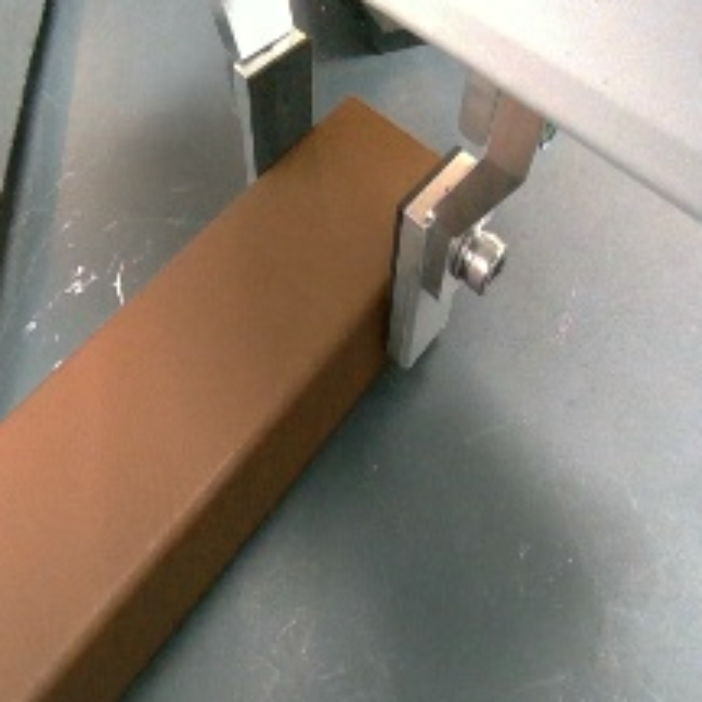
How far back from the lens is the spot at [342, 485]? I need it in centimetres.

Approx. 13.1 cm

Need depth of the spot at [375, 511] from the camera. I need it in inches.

Approx. 5.0 in

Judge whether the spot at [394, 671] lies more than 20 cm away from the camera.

No

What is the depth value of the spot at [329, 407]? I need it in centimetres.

Approx. 12.6 cm

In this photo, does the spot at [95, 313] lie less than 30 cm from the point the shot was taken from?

Yes

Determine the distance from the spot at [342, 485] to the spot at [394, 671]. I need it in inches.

Approx. 1.4 in

